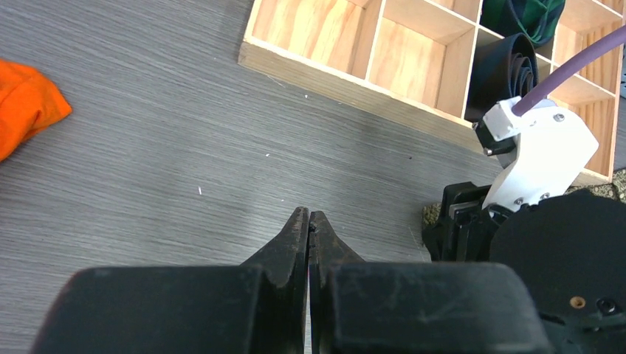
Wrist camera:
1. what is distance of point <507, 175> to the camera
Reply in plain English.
The depth is 19.6 cm.
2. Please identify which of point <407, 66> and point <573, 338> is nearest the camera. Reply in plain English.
Point <573, 338> is closer to the camera.
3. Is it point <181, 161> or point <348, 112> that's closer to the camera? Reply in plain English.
Point <181, 161> is closest.
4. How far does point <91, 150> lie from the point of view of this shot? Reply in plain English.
Depth: 26.0 cm.
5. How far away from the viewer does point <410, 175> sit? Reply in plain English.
Looks like 34.7 cm.
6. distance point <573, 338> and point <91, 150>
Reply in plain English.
That's roughly 32.7 cm.
